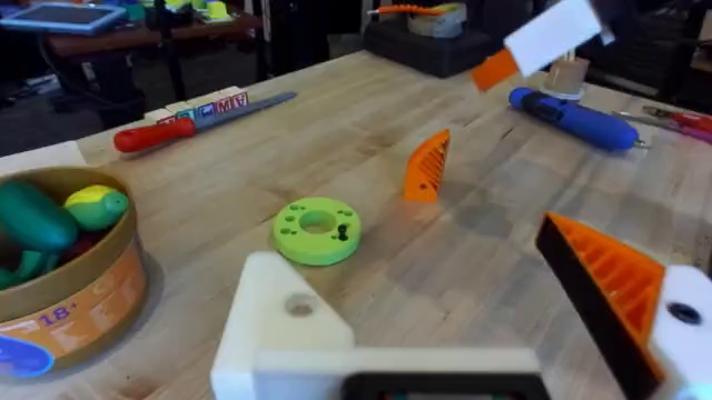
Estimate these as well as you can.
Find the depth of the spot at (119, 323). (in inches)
11.9 inches
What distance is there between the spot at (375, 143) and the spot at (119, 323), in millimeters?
396 millimeters
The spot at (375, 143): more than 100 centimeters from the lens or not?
nope
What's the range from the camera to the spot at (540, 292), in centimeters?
37.8 centimeters
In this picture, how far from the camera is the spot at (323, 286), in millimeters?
369 millimeters
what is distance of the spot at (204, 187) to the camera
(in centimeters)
48.3 centimeters
